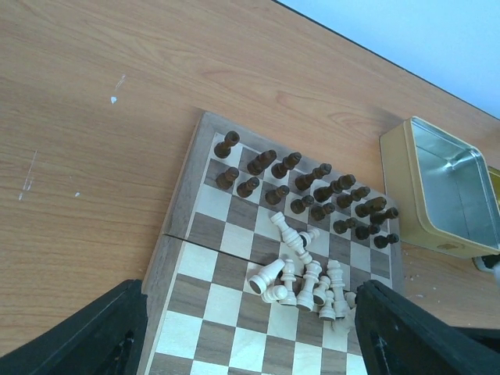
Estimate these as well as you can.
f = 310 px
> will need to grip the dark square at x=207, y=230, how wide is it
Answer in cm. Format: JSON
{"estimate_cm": 3.0}
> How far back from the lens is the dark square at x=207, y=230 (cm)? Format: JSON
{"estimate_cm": 27.9}
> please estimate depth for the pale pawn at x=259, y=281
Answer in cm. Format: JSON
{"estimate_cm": 26.6}
